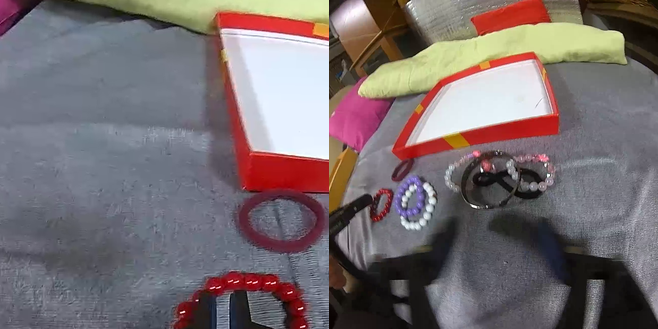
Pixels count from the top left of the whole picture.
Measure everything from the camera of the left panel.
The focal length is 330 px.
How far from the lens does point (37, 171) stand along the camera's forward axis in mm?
206

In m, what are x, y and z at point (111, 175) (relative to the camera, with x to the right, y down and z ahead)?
(-0.033, 0.006, 0.202)

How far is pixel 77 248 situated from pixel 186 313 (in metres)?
0.066

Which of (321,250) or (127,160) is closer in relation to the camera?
(321,250)

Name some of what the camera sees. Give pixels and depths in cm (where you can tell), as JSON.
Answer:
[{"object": "dark red ring", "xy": [280, 220]}, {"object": "open red box", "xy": [325, 179], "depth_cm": 18.0}, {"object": "red bead bracelet", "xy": [266, 283]}]

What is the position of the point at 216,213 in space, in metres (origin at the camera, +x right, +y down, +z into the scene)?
(0.029, 0.027, 0.180)

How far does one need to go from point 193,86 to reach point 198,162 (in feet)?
0.324

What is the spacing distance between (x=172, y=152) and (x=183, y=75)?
4.33 inches

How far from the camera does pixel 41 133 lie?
23.5cm

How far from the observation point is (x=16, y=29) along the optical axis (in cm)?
37.8

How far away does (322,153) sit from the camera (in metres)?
0.213

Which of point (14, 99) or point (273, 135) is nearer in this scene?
point (273, 135)

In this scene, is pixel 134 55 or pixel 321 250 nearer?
pixel 321 250

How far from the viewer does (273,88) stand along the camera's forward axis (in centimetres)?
27.5

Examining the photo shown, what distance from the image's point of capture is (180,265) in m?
0.155

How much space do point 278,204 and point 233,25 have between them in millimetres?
268

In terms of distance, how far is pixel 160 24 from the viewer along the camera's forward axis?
388mm

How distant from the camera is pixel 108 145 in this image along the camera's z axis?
0.223 m
